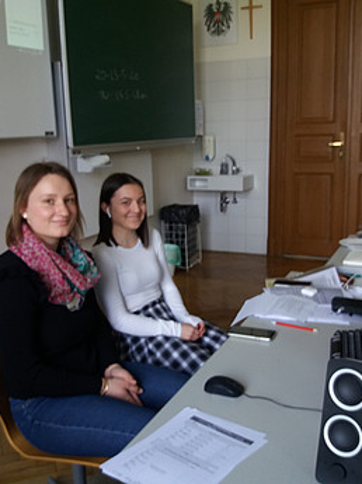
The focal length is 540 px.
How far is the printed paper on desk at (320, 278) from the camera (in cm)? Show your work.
Endpoints: (298, 280), (336, 267)
True span ≈ 15.5 cm
Span in the image = √((336 - 298)² + (280 - 267)²) = 40 px
Distance = focal length × true span / span in the image = 540 × 15.5 / 40 = 209.2 cm
